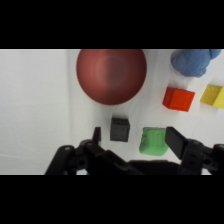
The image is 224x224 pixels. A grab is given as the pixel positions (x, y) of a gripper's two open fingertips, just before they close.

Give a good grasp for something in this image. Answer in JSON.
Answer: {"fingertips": [[167, 110], [187, 87]]}

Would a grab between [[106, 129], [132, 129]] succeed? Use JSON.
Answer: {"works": true}

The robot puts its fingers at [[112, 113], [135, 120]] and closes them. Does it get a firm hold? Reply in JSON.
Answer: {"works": false, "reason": "slips"}

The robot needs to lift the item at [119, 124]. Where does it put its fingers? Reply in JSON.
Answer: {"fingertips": [[107, 127], [131, 130]]}

